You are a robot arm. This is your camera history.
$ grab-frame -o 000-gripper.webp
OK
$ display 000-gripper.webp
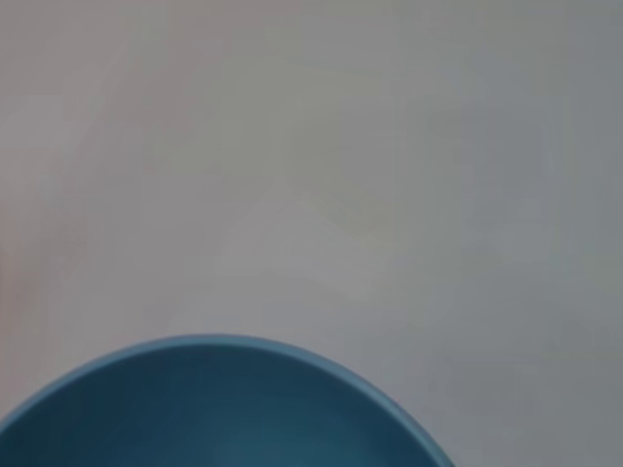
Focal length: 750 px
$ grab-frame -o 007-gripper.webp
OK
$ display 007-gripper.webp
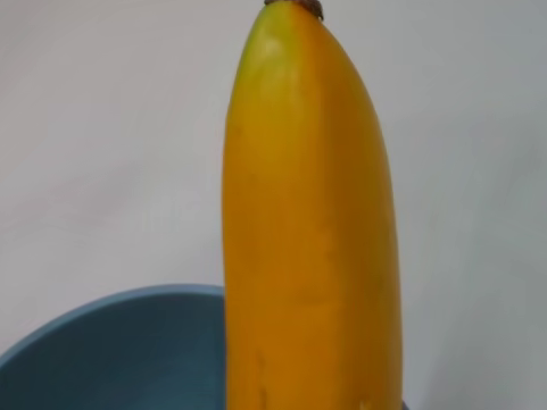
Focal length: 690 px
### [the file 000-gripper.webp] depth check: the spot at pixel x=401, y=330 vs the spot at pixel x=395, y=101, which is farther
spot at pixel x=395, y=101

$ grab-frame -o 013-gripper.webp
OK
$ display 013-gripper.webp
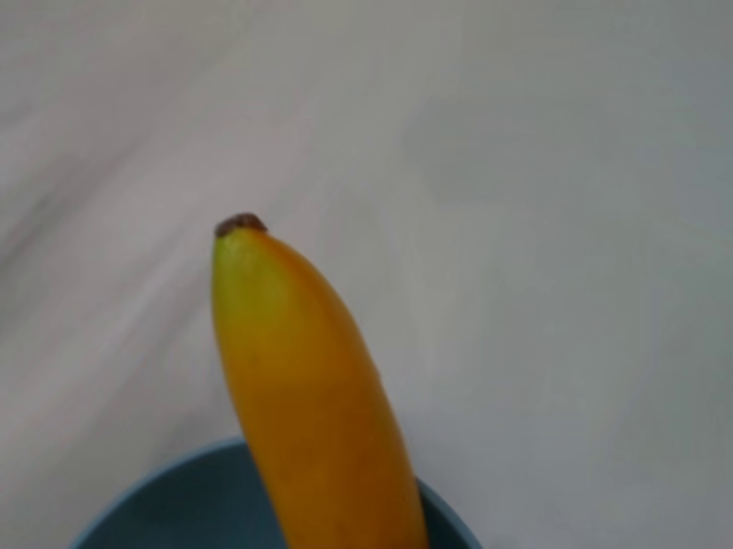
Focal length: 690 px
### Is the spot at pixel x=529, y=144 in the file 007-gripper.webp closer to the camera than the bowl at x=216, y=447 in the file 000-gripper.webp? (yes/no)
No

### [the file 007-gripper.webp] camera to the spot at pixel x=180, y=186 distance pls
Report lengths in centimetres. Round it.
37

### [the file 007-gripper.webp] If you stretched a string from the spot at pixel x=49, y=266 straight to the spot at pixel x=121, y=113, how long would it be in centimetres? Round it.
11

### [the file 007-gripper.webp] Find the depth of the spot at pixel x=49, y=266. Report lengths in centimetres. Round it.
37

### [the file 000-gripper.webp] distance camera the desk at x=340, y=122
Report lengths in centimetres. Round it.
34

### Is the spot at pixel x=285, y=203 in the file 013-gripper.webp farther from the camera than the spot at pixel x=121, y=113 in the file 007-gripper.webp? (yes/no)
No

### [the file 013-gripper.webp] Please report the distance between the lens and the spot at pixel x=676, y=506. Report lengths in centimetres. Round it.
24

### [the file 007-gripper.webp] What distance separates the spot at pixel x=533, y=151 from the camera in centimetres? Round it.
32

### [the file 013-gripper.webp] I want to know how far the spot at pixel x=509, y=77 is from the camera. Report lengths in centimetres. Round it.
36

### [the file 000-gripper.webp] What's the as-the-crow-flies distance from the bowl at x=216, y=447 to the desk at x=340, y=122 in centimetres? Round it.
16

